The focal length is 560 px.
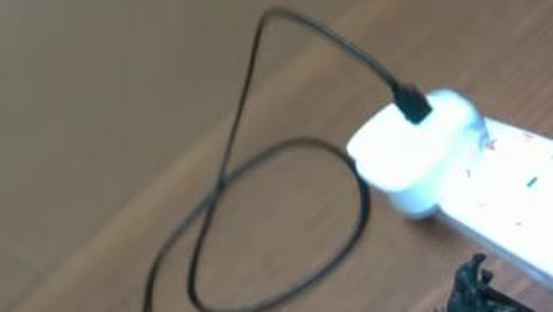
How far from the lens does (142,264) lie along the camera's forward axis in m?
0.52

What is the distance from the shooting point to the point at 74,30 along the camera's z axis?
22.35 inches

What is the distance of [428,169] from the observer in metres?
0.32

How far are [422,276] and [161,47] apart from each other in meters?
0.39

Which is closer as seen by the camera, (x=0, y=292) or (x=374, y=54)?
(x=374, y=54)

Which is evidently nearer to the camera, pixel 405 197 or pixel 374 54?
pixel 405 197

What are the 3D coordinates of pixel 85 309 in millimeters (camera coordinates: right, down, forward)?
(-183, 148, 529)

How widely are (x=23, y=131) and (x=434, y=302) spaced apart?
1.493 ft

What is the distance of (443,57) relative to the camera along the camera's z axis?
0.47m

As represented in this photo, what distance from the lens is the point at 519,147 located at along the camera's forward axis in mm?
323

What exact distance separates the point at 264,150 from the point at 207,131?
13.5 cm

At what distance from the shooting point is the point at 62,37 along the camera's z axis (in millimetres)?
565

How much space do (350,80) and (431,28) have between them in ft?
0.27

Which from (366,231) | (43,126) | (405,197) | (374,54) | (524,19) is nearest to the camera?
(405,197)

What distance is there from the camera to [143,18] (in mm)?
590

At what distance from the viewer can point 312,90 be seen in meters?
0.56

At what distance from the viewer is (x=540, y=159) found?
0.31m

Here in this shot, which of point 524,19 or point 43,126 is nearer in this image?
point 524,19

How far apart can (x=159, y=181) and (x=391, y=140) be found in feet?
1.17

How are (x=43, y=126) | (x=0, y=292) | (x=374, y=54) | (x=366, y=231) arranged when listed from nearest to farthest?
1. (x=366, y=231)
2. (x=374, y=54)
3. (x=43, y=126)
4. (x=0, y=292)

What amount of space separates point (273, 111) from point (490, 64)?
8.70 inches

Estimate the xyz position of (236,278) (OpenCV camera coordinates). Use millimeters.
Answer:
(-31, 90, 427)

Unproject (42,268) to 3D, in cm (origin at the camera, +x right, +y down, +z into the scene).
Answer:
(-27.4, 13.3, 63.4)
